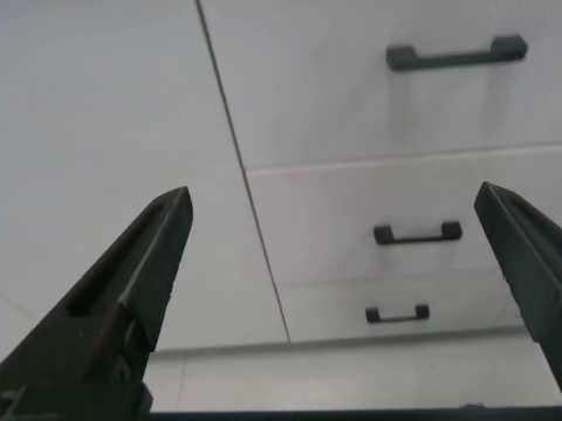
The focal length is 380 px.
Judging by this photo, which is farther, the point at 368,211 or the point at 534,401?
the point at 534,401

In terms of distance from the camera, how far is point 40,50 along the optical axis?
28.9 centimetres

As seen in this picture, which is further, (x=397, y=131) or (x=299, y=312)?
(x=299, y=312)

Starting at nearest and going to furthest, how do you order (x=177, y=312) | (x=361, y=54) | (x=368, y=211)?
(x=361, y=54)
(x=368, y=211)
(x=177, y=312)

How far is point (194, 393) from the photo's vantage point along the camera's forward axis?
73.3cm

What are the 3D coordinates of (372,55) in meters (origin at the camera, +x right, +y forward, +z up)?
(0.071, 0.290, 0.120)

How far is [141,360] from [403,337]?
29.64 inches

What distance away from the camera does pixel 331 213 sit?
16.96 inches

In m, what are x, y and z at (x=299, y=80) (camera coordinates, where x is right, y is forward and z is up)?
(0.015, 0.307, 0.105)

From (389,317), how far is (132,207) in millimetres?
439

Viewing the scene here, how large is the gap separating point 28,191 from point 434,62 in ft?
1.317

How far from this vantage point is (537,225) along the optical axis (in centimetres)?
9.8

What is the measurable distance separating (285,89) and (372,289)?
35.5 centimetres

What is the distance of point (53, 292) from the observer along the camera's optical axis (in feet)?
1.813

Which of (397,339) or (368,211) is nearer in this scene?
(368,211)

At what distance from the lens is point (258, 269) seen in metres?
0.519

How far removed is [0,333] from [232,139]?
0.576 meters

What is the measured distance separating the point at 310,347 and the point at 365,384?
0.418 feet

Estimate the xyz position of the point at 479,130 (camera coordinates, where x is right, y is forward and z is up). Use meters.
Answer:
(0.186, 0.344, 0.075)

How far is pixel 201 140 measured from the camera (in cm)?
35.4

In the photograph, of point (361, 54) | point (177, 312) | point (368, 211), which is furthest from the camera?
point (177, 312)

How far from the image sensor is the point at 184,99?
12.66 inches

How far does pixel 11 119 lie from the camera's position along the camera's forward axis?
0.336m
